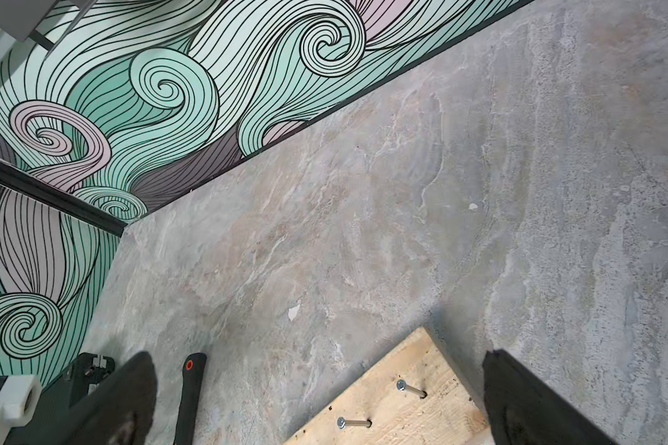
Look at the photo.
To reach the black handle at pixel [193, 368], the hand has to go left.
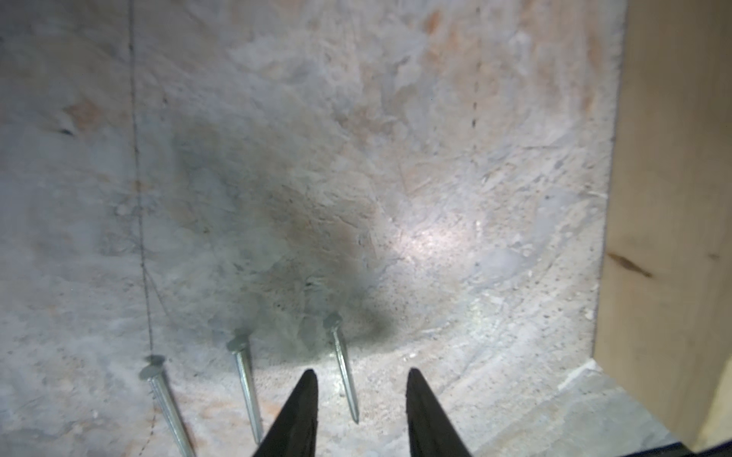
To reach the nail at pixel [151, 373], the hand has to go left.
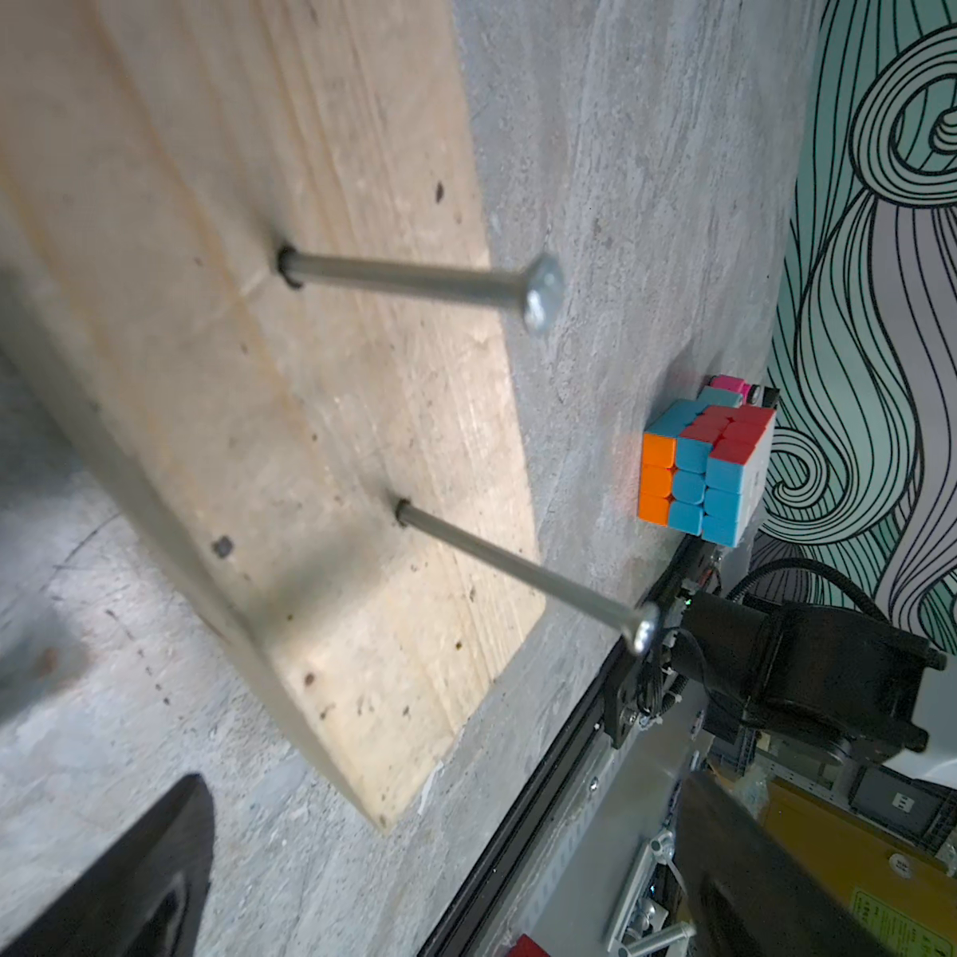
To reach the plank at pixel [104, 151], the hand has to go left.
